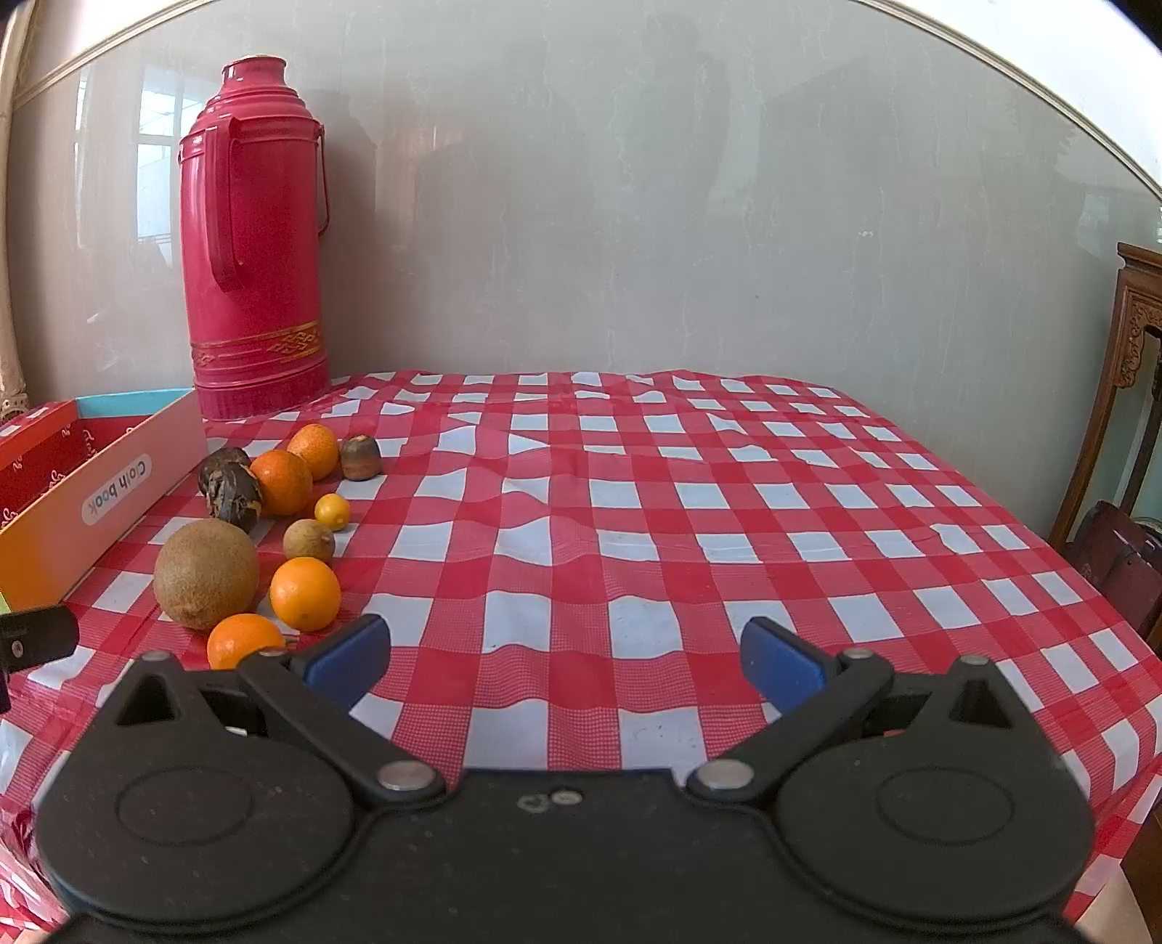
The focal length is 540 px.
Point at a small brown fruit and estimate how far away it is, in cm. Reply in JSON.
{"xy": [361, 460], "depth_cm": 33.0}
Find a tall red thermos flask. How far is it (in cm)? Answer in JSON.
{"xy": [252, 152], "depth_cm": 33.0}
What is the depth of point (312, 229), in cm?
42.7
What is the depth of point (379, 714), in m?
0.175
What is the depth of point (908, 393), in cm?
60.6
